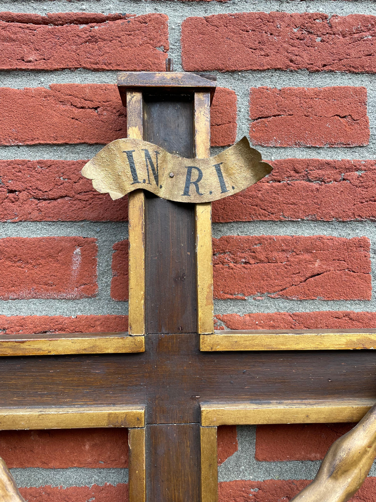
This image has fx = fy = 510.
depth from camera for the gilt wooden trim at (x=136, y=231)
about 36.7 centimetres
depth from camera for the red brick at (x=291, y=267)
about 43.9 centimetres
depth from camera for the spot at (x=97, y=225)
about 43.5 centimetres
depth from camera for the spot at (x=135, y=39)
about 43.9 centimetres
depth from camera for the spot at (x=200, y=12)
about 44.2 centimetres
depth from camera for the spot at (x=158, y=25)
about 44.0 centimetres
